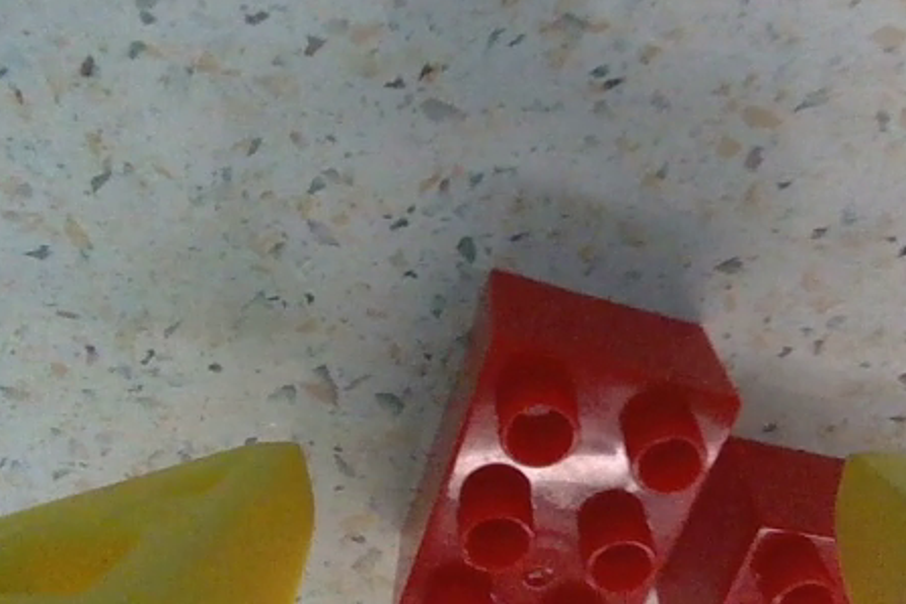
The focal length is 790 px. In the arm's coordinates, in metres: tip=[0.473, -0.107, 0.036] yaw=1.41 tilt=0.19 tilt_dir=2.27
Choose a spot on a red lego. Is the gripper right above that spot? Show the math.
Red lego: at (590, 414)
Going straight down, the gripper lands at: (569, 475)
Offset right in the image ~ 0.003 m
Offset up in the image ~ 0.009 m
Image right, in the arm's axes = (cos(yaw), sin(yaw)) = (cos(1.41), sin(1.41)) = (0.160, 0.987)
Image up, in the arm's axes = (-sin(yaw), cos(yaw)) = (-0.987, 0.160)
Move = offset right * image right + offset up * image up = 0.003 * (0.160, 0.987) + 0.009 * (-0.987, 0.160) = (-0.008, 0.004) m
Target = tip + move = (0.473, -0.107) + (-0.008, 0.004) = (0.465, -0.103) m
Length of the move = sqrt((-0.008)**2 + 0.004**2) = 0.009 m
Lined up (within 0.02 m)? 0.009 < 0.02, so yes
